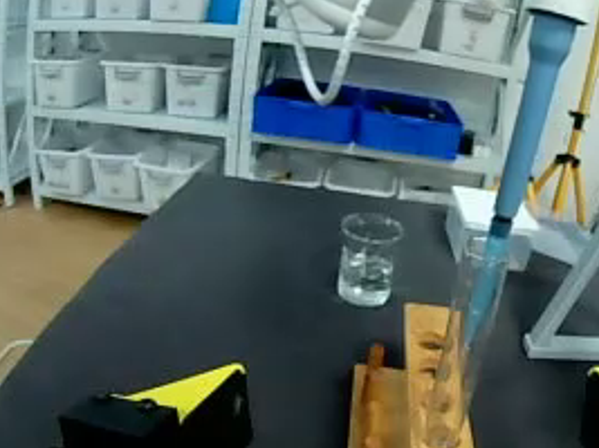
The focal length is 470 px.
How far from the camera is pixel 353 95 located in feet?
7.471

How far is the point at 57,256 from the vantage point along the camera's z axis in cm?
193.5

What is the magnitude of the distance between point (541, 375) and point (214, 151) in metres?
2.033

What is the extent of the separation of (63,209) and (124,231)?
0.480 m

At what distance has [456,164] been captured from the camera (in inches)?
73.80

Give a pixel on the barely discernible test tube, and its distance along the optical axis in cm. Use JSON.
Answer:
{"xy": [467, 323], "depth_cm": 19.2}

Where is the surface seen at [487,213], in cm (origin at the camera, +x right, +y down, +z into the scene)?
(24.6, -1.3, 58.7)

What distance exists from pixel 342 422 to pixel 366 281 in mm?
173

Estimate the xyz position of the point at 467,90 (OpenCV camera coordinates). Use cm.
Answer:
(84.2, -69.1, 224.7)

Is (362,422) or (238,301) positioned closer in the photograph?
(362,422)

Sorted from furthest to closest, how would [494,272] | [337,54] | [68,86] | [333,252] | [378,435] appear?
[337,54] → [68,86] → [333,252] → [378,435] → [494,272]

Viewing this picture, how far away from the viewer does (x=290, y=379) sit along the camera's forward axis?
0.392 m

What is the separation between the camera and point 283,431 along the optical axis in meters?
0.340

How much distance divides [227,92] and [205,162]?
340 millimetres

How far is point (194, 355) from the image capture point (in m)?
0.411

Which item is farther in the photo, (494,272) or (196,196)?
(196,196)

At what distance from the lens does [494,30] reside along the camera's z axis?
5.293 ft

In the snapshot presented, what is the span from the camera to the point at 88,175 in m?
2.218
